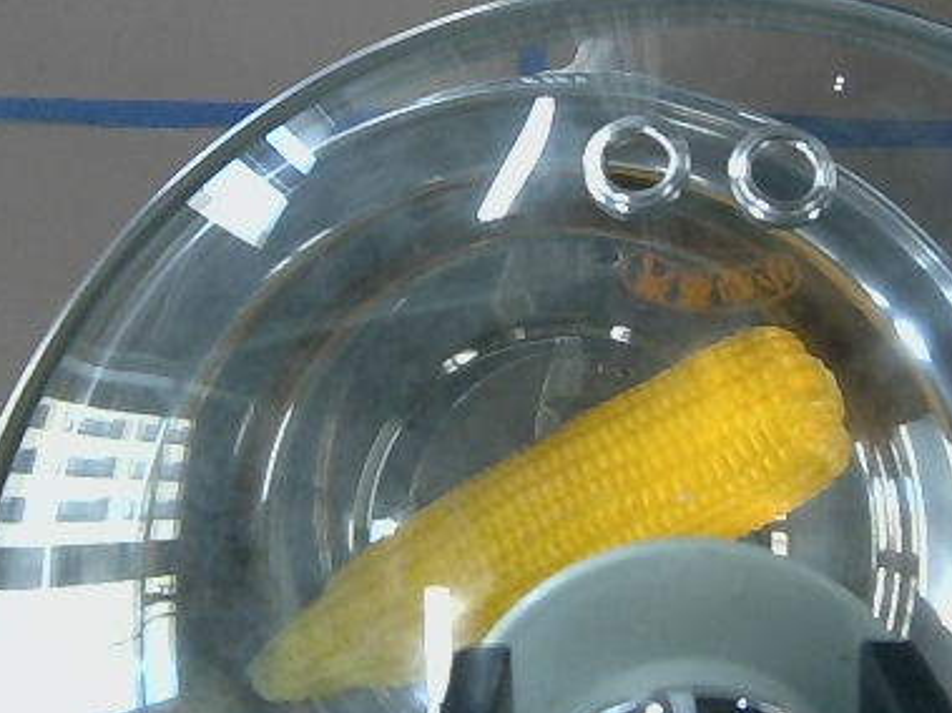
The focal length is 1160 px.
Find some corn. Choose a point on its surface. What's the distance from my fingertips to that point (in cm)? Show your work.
Where the fingertips would meet: at (684, 707), depth ~ 16.0 cm
Corn: at (722, 443), depth ~ 30.0 cm
Forward = object depth - fingertip depth = 30.0 - 16.0 = 14.0 cm
Right of the fingertips ~ 1.9 cm
Down from the fingertips ~ -1.6 cm
Straight-line distance = sqrt(forward**2 + right**2 + down**2) = sqrt(14.0**2 + 1.9**2 + (-1.6)**2) = 14.2 cm
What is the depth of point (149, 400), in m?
0.211
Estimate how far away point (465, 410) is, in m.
0.287
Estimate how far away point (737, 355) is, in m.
0.295
